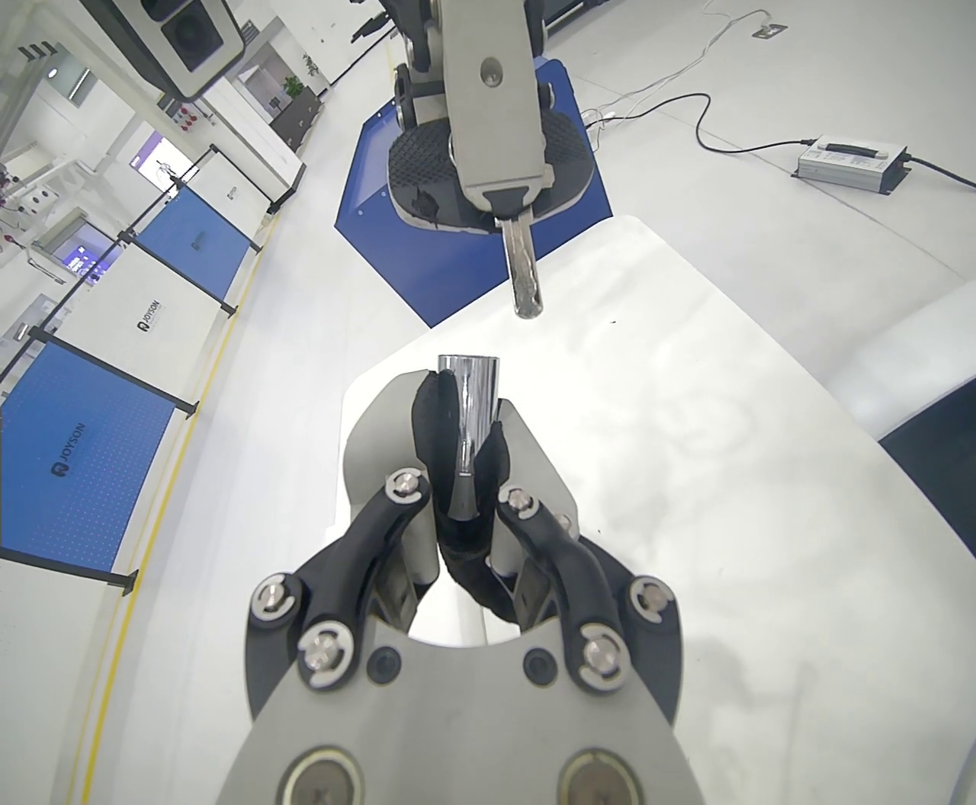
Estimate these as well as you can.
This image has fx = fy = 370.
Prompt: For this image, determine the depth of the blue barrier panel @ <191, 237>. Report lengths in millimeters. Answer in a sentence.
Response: The camera sees the blue barrier panel @ <191, 237> at a depth of 3929 mm.

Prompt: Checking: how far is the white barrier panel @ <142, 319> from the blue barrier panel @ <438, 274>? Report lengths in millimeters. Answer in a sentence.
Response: distance from the white barrier panel @ <142, 319> to the blue barrier panel @ <438, 274> is roughly 3736 mm

